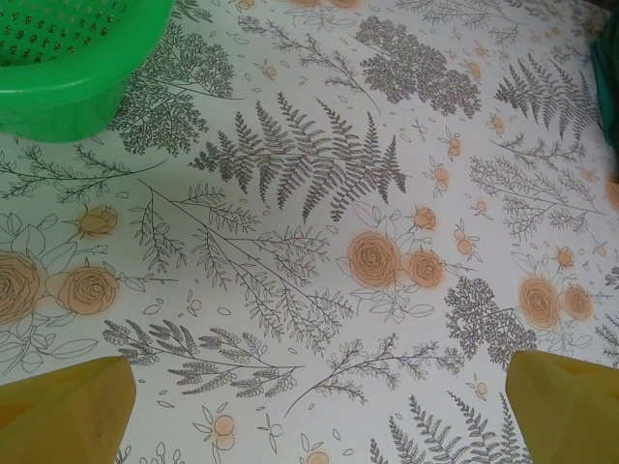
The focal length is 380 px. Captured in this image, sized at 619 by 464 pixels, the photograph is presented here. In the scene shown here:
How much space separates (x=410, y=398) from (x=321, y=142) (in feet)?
0.610

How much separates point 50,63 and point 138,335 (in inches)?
5.37

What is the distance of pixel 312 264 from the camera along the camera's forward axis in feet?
0.812

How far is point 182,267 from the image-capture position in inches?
8.73

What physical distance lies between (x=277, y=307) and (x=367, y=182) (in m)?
0.115

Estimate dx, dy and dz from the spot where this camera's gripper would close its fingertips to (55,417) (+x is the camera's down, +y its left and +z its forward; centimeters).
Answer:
(-0.1, 4.9, -2.6)

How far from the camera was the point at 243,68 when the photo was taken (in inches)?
10.87

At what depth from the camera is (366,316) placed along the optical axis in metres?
0.248

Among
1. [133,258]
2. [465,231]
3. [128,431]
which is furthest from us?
[465,231]

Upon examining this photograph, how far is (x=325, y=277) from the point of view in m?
0.247

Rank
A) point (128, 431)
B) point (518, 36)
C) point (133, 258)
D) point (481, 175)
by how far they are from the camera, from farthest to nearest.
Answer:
point (518, 36) > point (481, 175) > point (133, 258) > point (128, 431)

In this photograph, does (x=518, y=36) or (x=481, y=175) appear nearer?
(x=481, y=175)

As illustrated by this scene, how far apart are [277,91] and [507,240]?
21.8 centimetres

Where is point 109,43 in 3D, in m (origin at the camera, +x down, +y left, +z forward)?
(-0.074, 0.079, 0.145)

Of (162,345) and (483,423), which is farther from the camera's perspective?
(483,423)

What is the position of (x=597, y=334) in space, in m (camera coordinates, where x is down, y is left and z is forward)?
(0.084, -0.234, 0.306)

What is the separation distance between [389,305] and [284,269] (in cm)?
7.6

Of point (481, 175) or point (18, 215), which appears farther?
point (481, 175)

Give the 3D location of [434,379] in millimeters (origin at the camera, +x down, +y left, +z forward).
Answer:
(98, -81, 250)

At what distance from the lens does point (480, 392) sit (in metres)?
0.257

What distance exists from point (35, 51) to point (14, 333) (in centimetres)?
16.7

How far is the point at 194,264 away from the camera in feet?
0.736

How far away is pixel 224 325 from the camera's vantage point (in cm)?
21.9

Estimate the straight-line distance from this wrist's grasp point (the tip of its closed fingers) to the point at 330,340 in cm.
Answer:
14.7

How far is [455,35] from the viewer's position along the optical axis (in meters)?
0.363

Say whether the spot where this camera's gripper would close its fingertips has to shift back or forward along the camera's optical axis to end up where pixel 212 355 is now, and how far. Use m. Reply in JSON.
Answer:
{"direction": "forward", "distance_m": 0.119}

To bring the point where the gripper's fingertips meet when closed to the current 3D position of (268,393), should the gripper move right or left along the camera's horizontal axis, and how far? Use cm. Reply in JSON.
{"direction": "left", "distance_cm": 2.7}
